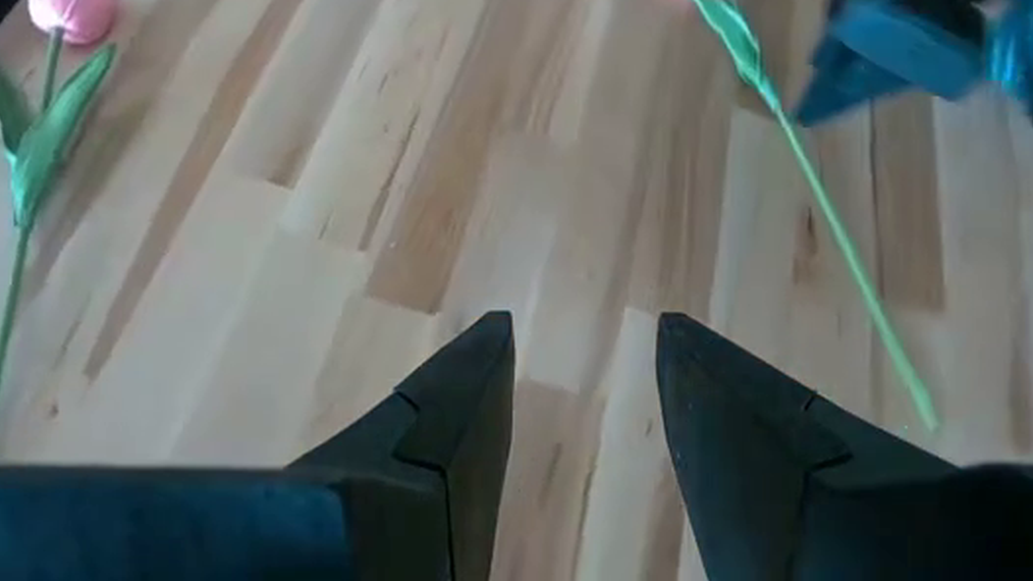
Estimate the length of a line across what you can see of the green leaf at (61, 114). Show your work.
Physical span ~ 8.1 cm
Edge pixels: (14, 207), (89, 60)
Span in the image = sqrt((89 - 14)**2 + (207 - 60)**2) = 165 px
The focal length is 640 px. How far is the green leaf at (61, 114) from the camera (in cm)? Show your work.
Depth = focal length * physical span / span in the image = 640 * 8.1 / 165 = 31.4 cm
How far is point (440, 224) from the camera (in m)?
0.329
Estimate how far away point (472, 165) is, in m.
0.346
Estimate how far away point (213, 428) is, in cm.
27.3
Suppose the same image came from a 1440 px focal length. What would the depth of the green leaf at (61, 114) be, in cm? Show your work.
Depth = focal length * physical span / span in the image = 1440 * 8.1 / 165 = 70.7 cm
